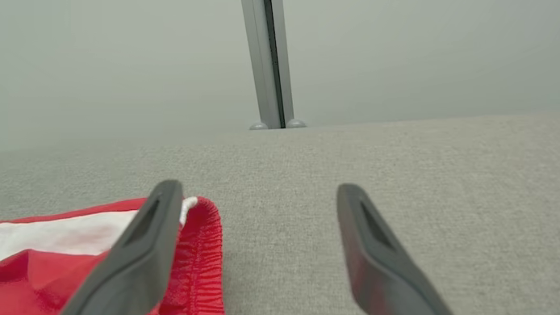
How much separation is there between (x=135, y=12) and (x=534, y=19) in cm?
63.3

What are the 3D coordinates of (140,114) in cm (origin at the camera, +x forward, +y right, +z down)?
(76.8, -27.5, -8.5)

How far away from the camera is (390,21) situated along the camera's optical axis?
63.6 cm

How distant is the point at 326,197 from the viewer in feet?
0.989

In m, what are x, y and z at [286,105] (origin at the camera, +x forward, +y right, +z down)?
(0.732, 0.010, -0.096)

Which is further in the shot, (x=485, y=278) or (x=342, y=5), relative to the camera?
(x=342, y=5)

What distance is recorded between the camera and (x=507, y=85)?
0.660 meters

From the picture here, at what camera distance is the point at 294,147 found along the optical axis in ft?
1.274

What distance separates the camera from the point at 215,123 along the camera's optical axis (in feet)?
2.488

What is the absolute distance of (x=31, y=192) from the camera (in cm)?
36.2

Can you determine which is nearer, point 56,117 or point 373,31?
point 373,31

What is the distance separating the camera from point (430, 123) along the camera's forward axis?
1.358ft

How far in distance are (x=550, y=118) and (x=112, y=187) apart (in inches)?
16.76

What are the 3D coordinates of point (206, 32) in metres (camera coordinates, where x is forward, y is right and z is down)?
(0.677, -0.127, -0.213)

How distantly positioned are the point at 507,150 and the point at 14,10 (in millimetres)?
805

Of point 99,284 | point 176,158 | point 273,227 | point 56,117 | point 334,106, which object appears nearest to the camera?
point 99,284

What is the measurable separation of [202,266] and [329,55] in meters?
0.539

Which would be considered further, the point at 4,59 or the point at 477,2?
the point at 4,59

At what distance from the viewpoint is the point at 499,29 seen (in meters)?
0.621

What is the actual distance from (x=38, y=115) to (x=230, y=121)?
1.350ft

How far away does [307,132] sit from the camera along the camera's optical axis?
42.9cm

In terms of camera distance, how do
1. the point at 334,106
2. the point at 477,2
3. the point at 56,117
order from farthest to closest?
the point at 56,117, the point at 334,106, the point at 477,2

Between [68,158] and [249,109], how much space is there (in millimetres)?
364
